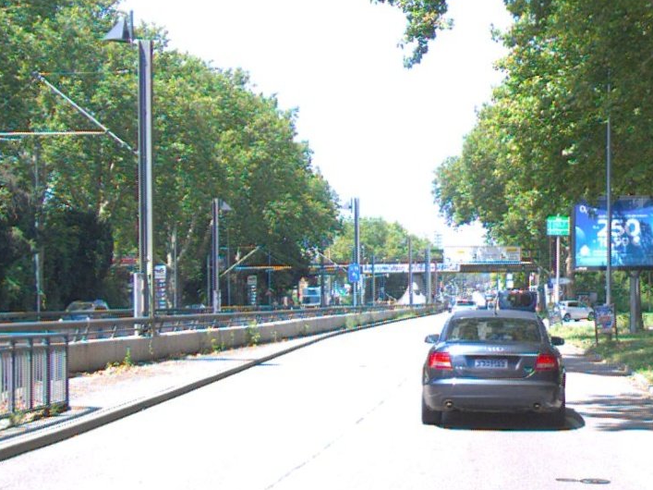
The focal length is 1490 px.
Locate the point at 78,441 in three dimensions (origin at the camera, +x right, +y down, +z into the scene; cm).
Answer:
(-279, 213, 1746)

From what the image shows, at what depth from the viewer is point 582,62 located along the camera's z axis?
48.3m

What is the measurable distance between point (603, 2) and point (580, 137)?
7398 millimetres

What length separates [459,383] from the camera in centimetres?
1770

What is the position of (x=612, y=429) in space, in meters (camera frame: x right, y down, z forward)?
(3.69, 2.26, 18.93)

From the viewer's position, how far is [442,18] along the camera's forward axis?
32087 millimetres

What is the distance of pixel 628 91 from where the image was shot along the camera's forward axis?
47273 mm

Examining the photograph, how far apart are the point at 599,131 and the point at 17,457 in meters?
37.4

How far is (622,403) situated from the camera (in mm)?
24055

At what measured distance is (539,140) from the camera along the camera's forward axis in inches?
2016

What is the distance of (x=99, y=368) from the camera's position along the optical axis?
28.5 m

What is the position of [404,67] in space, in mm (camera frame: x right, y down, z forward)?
(1700, -3704, 32812)

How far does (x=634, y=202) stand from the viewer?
58001mm

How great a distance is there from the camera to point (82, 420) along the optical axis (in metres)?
18.9
